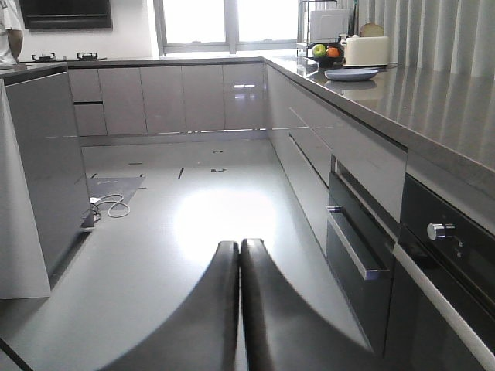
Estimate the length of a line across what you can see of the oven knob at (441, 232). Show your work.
True size ≈ 4.7 cm
Edge pixels: (427, 232), (453, 232)
Apparent size = 453 - 427 = 26 px
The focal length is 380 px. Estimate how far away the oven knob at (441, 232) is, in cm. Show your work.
Depth = focal length * true size / apparent size = 380 * 4.7 / 26 = 68.7 cm
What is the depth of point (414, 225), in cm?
81.2
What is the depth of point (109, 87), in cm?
372.5
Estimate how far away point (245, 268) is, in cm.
9.6
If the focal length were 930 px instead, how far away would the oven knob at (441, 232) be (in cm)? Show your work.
Depth = focal length * true size / apparent size = 930 * 4.7 / 26 = 168.1 cm
